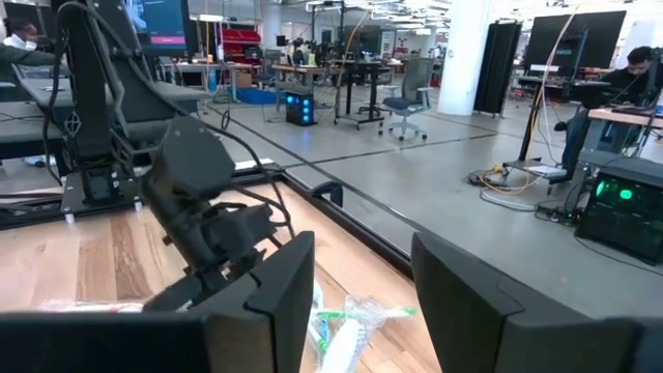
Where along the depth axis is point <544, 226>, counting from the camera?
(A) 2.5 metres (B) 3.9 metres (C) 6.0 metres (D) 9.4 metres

(A)

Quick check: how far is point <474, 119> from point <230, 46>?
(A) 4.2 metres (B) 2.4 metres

(A)

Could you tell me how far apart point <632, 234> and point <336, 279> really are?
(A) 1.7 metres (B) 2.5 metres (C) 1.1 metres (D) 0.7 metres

(B)

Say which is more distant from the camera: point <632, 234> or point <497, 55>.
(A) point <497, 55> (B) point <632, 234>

(A)

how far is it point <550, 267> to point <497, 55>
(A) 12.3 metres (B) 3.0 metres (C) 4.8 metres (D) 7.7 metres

(C)

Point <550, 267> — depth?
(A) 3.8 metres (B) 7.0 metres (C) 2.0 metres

(C)

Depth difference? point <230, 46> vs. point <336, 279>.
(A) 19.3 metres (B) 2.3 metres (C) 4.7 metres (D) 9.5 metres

(C)

